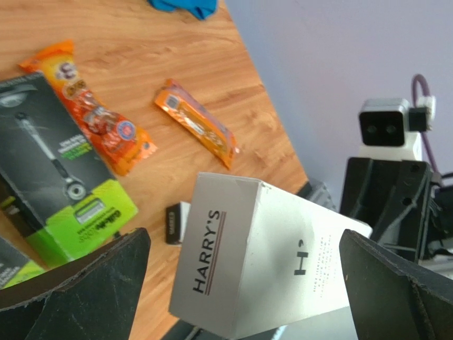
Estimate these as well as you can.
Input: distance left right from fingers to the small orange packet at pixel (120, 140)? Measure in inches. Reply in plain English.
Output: Seen from the wrist camera, the small orange packet at pixel (120, 140) is offset from the fingertips by 6.5in left.
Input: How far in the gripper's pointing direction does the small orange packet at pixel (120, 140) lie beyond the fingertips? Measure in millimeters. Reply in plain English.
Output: For the fingertips to be even with the small orange packet at pixel (120, 140), the arm must advance 254mm.
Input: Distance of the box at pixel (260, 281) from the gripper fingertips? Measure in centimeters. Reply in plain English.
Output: The gap between the jaw tips and the box at pixel (260, 281) is about 2.9cm.
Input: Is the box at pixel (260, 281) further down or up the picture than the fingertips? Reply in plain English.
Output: In the picture, the box at pixel (260, 281) appears further down.
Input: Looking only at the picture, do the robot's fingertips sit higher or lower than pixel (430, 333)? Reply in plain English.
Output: In the picture, the robot's fingertips appear higher than pixel (430, 333).
